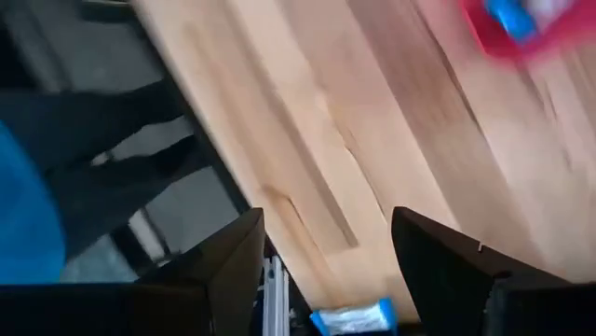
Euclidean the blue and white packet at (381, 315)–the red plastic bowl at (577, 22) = 26.0 centimetres
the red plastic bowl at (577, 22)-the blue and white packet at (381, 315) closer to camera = the red plastic bowl
